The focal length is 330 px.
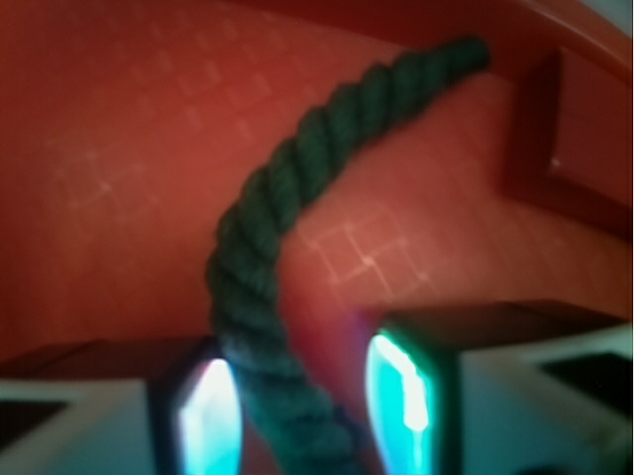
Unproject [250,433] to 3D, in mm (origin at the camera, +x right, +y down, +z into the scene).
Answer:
(-10, 38, 63)

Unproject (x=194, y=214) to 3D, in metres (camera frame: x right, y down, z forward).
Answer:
(-0.022, -0.006, 0.068)

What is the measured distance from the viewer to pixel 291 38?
72 mm

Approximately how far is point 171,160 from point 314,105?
0.033m

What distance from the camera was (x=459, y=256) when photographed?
0.067m

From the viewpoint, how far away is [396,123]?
0.069m

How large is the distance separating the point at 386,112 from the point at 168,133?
4.6 centimetres

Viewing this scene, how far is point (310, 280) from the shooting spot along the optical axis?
0.066m

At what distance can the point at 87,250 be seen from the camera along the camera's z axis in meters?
0.067

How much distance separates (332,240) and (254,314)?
2.1 centimetres

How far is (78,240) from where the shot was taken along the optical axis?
0.067 m

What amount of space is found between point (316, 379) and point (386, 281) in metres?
0.024

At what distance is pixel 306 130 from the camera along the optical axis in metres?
0.066

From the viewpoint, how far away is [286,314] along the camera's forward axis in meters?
0.065

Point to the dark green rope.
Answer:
[267,287]
